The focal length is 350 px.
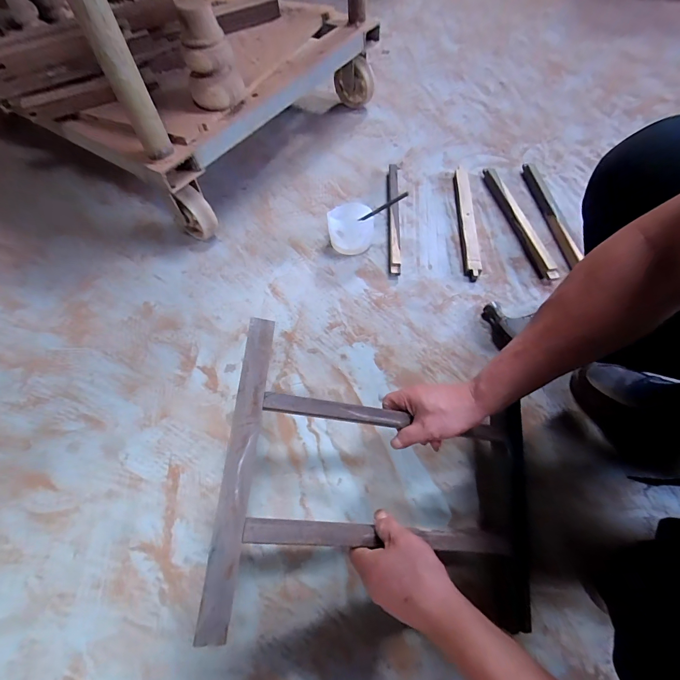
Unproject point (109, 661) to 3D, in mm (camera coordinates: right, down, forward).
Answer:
(-296, 413, 448)

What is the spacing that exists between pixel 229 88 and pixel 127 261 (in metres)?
0.426

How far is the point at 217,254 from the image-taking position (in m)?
0.792

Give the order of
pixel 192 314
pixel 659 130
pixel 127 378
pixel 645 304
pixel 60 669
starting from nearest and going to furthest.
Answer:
pixel 645 304 < pixel 659 130 < pixel 60 669 < pixel 127 378 < pixel 192 314

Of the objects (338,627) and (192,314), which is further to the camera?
(192,314)

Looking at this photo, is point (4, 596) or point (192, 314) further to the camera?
point (192, 314)

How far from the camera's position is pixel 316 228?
816mm

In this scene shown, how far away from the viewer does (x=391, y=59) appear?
126.2 centimetres

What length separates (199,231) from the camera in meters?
0.809

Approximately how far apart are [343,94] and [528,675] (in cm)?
129.6

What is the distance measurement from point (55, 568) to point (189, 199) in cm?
66.1

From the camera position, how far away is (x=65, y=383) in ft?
2.114

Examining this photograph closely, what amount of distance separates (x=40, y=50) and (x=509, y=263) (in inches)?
39.02

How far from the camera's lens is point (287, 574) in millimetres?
484

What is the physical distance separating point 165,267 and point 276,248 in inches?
9.97

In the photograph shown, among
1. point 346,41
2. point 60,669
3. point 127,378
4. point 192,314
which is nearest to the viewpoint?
point 60,669

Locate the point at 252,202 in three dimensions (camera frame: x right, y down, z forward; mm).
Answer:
(-223, -349, 884)

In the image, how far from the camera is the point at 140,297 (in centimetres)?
74.0

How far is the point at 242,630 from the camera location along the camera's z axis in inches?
17.95

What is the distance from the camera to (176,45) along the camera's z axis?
2.467 ft

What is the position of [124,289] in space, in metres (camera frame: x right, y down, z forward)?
(-0.462, -0.108, 0.748)

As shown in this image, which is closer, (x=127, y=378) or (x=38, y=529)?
(x=38, y=529)

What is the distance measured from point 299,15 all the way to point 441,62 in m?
0.581
